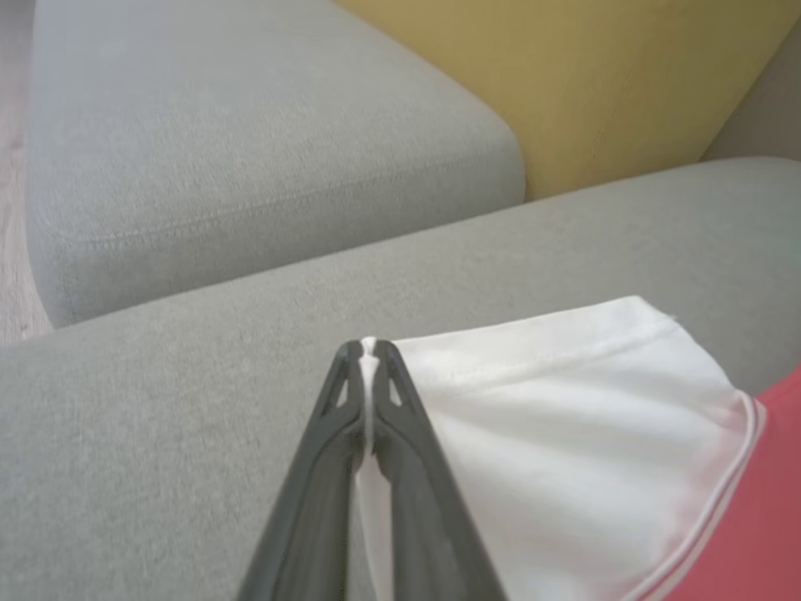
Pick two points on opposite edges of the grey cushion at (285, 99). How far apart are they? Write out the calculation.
Physical span ≈ 51.7 cm
Opposite edges: (29, 168), (425, 63)
Apparent span = sqrt((425 - 29)^2 + (168 - 63)^2) = 410 px
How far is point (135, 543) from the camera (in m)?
0.156
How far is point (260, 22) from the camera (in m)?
0.602
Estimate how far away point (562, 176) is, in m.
0.543
